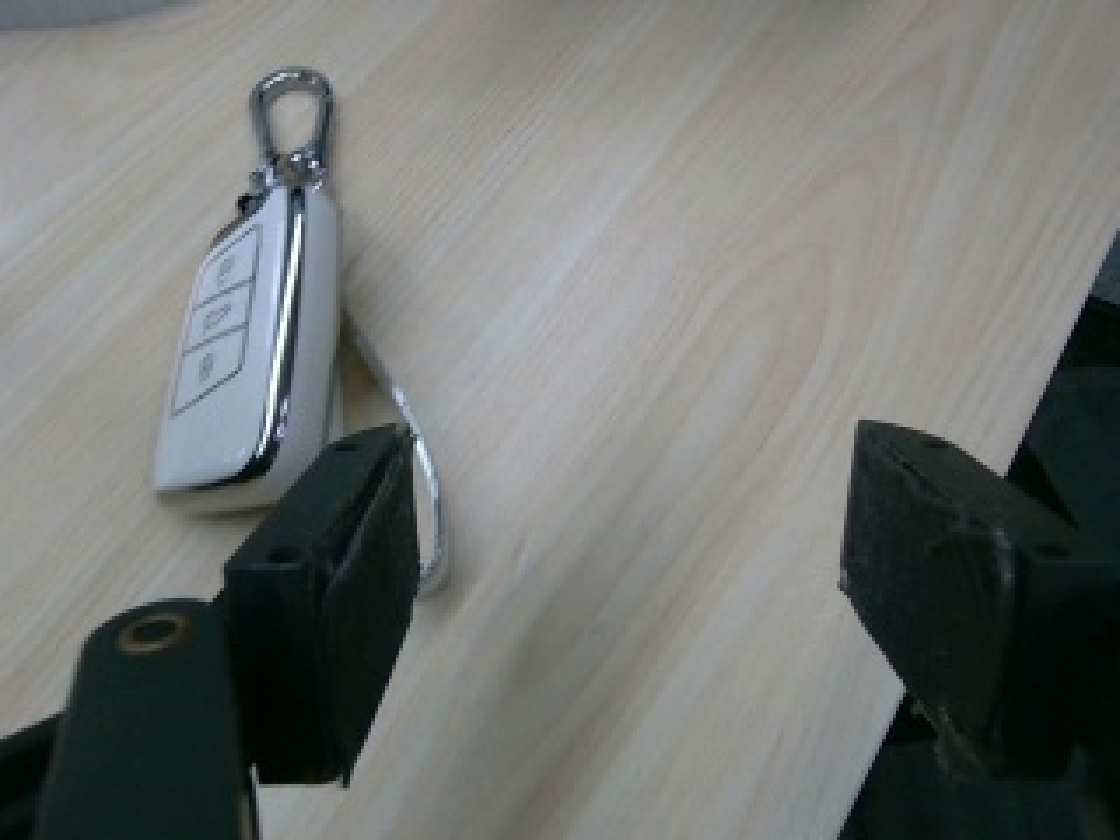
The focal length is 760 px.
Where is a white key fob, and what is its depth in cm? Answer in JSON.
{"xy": [250, 411], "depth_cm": 14.3}
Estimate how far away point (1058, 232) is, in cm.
19.6
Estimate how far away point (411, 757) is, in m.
0.147
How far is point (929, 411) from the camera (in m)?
0.176
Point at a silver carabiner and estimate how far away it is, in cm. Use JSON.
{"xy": [299, 78], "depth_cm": 20.7}
